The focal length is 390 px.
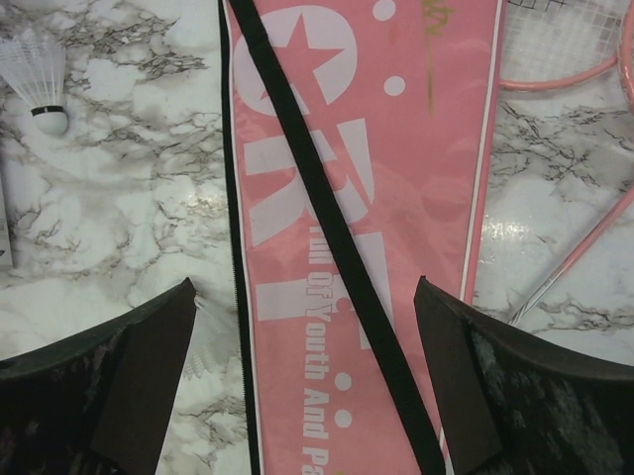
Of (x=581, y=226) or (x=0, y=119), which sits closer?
(x=581, y=226)

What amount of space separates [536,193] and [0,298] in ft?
1.66

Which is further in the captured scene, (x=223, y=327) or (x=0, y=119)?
(x=0, y=119)

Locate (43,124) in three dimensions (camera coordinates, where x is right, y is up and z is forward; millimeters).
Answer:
(-258, 108, 358)

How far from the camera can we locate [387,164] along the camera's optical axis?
0.947 ft

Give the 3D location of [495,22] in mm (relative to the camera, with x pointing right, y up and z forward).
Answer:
(126, 155, 275)

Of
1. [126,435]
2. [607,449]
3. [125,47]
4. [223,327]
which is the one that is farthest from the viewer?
[125,47]

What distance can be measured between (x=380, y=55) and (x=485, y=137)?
102mm

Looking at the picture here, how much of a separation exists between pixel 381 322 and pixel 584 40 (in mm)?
268

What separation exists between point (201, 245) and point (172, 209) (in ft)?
0.14

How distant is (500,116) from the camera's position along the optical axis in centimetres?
30.7

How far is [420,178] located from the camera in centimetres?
28.1

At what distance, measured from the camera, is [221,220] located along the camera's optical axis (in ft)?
1.14

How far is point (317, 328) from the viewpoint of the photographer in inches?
11.13

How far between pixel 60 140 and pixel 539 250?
446mm

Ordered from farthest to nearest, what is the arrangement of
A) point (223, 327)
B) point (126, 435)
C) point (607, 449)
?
point (223, 327)
point (126, 435)
point (607, 449)

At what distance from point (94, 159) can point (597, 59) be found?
0.44m

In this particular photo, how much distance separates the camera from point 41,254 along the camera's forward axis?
37.9 cm

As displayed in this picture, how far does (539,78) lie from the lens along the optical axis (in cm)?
30.2

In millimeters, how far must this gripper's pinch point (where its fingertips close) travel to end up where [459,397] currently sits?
66

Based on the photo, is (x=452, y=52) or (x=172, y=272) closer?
(x=452, y=52)

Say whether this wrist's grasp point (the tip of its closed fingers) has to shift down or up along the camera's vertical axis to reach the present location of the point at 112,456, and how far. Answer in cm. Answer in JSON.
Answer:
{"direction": "down", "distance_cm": 3.1}

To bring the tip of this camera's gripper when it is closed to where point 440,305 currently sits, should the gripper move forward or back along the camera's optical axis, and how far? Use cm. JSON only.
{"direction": "back", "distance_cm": 3.1}

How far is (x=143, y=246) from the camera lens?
35.9 cm

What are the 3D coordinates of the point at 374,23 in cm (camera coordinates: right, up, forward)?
(4.3, 16.9, 30.1)

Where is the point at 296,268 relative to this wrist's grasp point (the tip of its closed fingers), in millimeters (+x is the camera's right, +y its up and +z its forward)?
(-11, -2, 147)

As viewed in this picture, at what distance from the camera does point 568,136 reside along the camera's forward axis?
298 millimetres
